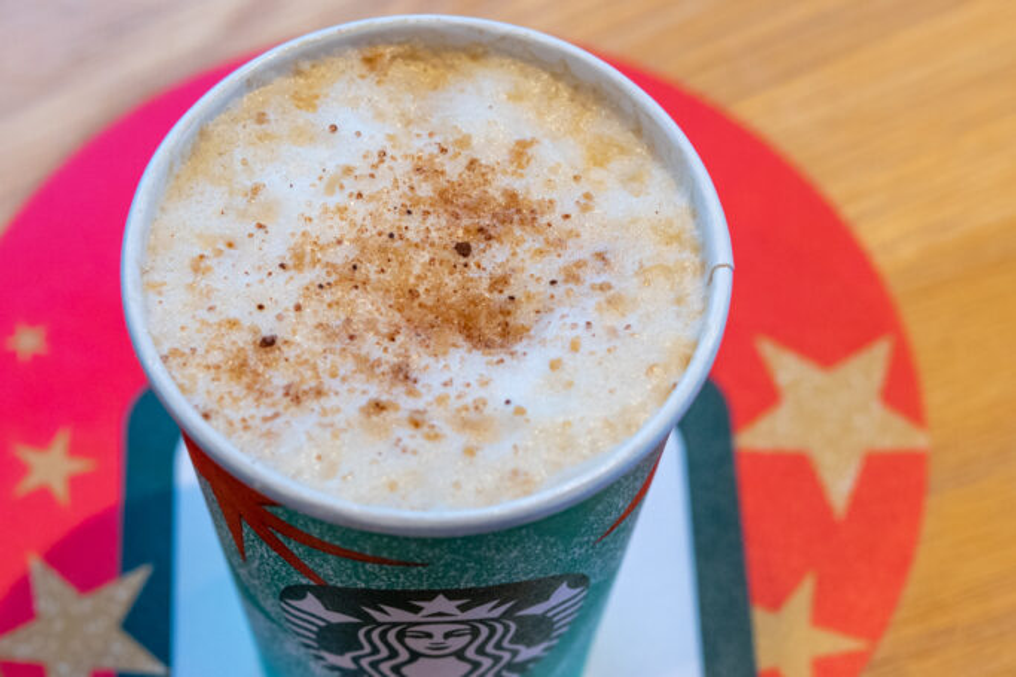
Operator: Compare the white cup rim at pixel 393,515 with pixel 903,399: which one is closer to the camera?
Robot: The white cup rim at pixel 393,515, I think.
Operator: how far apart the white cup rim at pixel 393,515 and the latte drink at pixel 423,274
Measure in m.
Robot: I get 0.047 m.
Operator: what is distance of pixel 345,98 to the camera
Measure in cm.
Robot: Depth: 25.2 cm.
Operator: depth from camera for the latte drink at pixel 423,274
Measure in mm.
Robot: 233 mm or so.
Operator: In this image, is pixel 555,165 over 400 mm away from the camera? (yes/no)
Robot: no
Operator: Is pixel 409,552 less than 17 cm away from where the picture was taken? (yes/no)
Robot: no
